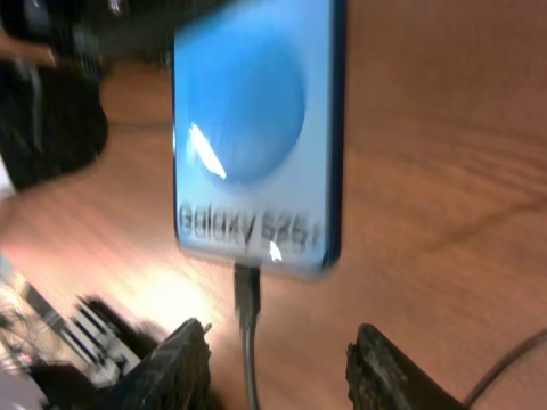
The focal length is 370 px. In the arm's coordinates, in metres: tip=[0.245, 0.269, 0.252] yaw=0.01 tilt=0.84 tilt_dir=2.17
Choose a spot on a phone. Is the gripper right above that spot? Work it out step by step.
Phone: at (258, 52)
Spot straight below the gripper: (444, 308)
Error right in the image ≈ -0.013 m
Error up in the image ≈ 0.091 m
Image right, in the arm's axes = (cos(yaw), sin(yaw)) = (cos(0.01), sin(0.01)) = (1.000, 0.010)
Image up, in the arm's axes = (-sin(yaw), cos(yaw)) = (-0.010, 1.000)
Move = error right * image right + error up * image up = -0.013 * (1.000, 0.010) + 0.091 * (-0.010, 1.000) = (-0.014, 0.091) m
New position = tip + move = (0.245, 0.269) + (-0.014, 0.091) = (0.231, 0.360) m
Distance to move = sqrt((-0.014)^2 + 0.091^2) = 0.092 m
Lined up (within 0.02 m)? 0.092 >= 0.02, so no
